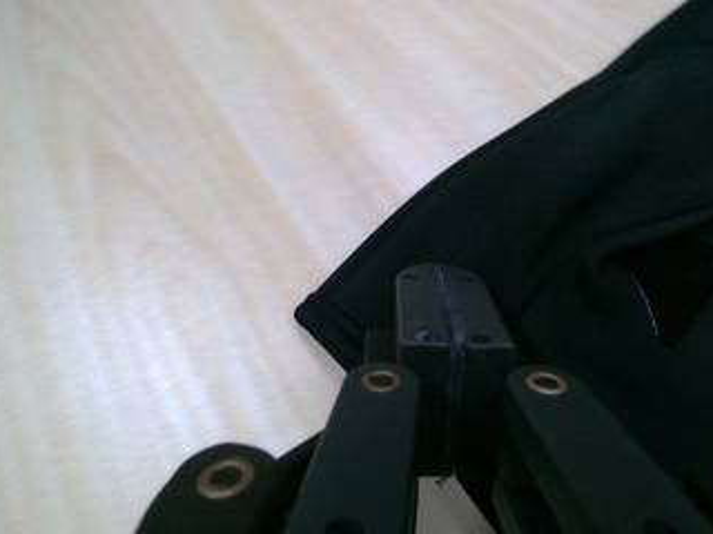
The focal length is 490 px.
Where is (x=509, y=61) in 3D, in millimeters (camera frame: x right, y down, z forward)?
(47, -63, 144)

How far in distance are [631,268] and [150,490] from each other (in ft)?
0.392

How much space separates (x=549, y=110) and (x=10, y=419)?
0.163 metres

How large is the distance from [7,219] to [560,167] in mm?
156

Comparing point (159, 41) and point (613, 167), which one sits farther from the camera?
point (159, 41)

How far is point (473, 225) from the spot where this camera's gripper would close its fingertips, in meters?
0.022

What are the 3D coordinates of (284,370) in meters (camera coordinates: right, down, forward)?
(-0.017, 0.025, 0.118)

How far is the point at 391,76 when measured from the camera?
148mm

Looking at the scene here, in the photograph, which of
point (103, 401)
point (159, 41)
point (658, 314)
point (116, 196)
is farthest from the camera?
point (159, 41)

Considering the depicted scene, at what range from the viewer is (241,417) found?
115 mm

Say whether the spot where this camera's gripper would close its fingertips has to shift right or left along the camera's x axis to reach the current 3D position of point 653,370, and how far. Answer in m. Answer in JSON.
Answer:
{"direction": "right", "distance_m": 0.043}

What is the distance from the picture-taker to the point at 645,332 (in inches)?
3.73

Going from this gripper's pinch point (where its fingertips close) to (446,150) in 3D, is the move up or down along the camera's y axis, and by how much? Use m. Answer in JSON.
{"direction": "up", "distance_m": 0.042}

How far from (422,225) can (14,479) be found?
0.112 metres

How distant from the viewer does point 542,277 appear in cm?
10.6

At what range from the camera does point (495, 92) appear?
14.0 centimetres

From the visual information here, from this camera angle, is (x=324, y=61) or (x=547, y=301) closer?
(x=547, y=301)

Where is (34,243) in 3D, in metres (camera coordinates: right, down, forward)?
(-0.091, -0.007, 0.142)

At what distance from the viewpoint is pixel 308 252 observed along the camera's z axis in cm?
12.9

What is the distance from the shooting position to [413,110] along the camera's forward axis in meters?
0.142

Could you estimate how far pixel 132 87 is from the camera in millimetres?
161

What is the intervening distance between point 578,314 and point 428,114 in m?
0.073

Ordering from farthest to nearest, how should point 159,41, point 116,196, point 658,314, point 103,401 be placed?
point 159,41 > point 116,196 > point 103,401 > point 658,314

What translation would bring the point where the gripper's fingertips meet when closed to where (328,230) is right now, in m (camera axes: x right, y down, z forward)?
(-0.023, -0.018, 0.019)

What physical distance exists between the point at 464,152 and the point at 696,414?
8.2cm

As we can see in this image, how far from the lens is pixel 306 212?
13.4 cm
